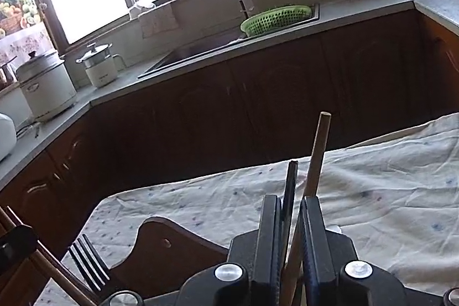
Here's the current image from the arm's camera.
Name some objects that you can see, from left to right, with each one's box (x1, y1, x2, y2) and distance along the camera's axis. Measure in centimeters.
- white pot: [16, 50, 76, 122]; 131.5 cm
- white pot: [86, 54, 126, 88]; 156.7 cm
- green plastic basket: [240, 6, 312, 38]; 127.4 cm

